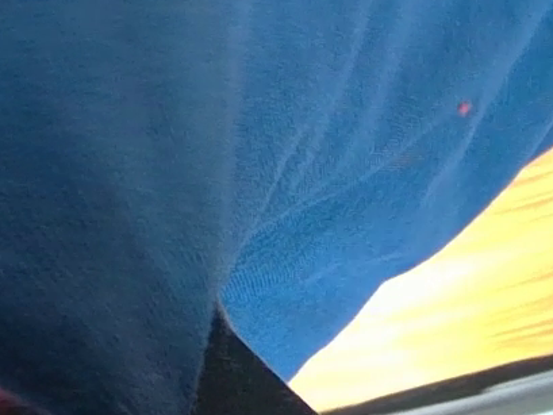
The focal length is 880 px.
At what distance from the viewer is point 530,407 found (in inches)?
15.63

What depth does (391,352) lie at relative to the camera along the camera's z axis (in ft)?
1.222

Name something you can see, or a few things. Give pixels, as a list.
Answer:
- navy cloth [50,34]

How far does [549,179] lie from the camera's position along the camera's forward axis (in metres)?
0.309

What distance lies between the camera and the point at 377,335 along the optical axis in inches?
14.38

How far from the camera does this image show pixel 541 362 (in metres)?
0.378
